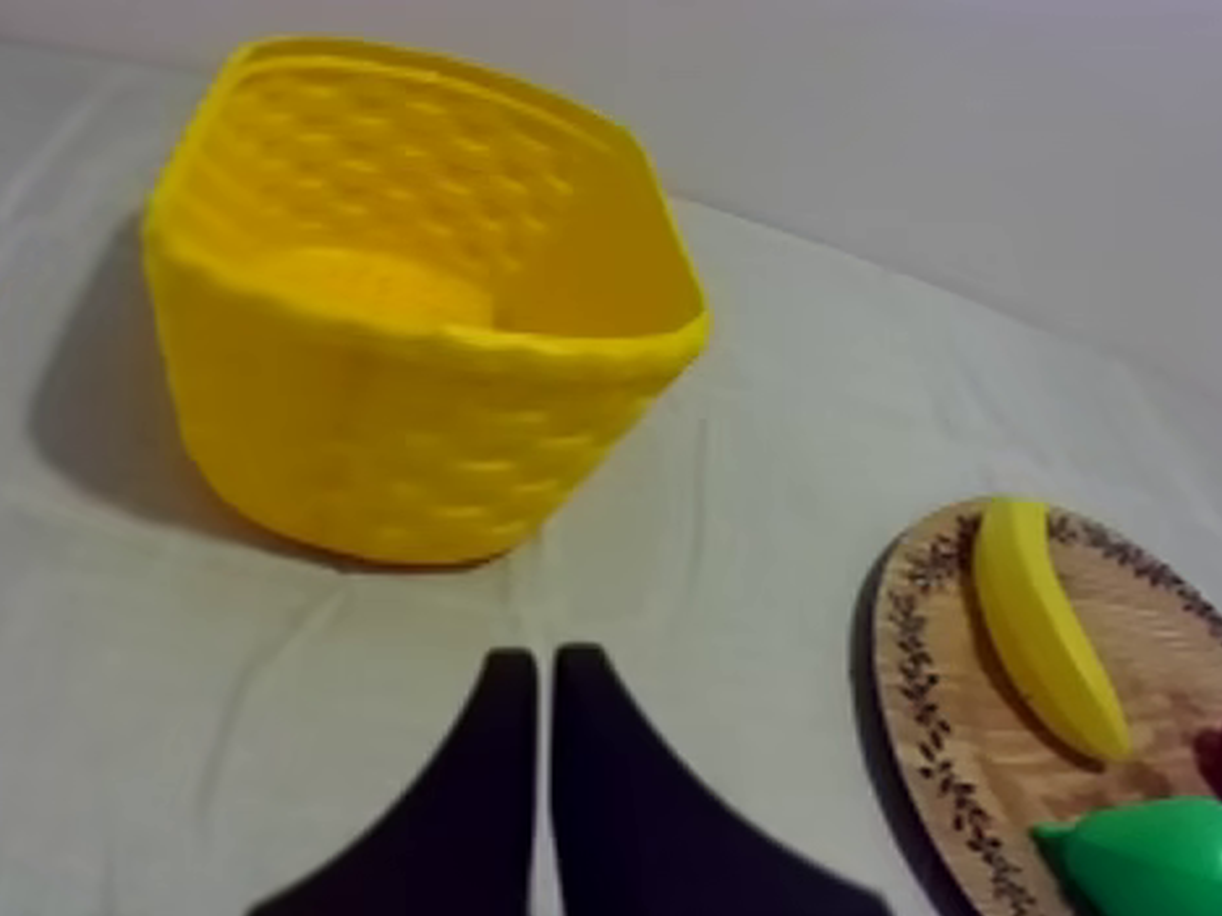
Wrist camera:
Question: Which of the banana or the yellow basket at [425, 281] could be photographed in full against the smaller backdrop? Return JSON.
Answer: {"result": "the banana"}

Question: If this photo were flipped top-to-bottom, on which side would the banana appear, right or left? Return JSON.
Answer: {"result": "right"}

Question: If only the left half of the picture were blacked out, would the yellow basket at [425, 281] be mostly blacked out too? Return JSON.
Answer: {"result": "yes"}

